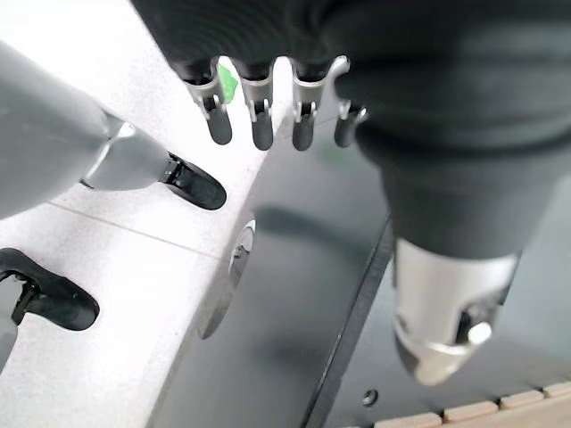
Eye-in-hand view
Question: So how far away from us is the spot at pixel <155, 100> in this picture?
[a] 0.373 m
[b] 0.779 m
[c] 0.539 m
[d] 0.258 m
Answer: c

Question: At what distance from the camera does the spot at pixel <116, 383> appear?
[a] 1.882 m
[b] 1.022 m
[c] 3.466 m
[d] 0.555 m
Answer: d

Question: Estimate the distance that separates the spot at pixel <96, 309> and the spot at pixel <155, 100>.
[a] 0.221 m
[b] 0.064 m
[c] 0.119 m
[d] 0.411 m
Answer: d

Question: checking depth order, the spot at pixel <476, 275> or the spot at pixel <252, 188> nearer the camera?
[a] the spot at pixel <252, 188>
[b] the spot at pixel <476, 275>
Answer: b

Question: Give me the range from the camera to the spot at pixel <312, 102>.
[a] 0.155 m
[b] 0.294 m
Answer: a

